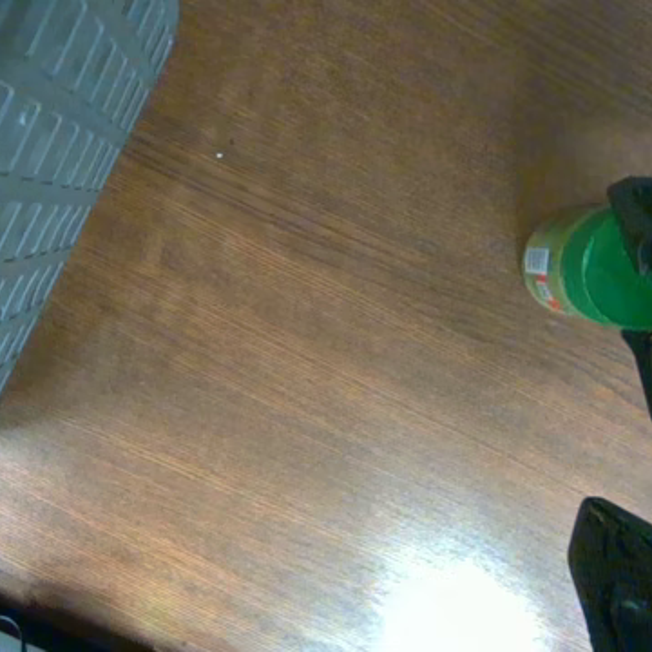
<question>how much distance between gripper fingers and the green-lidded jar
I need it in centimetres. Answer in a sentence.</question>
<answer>Right now, the green-lidded jar is 26.8 cm from the gripper tips.</answer>
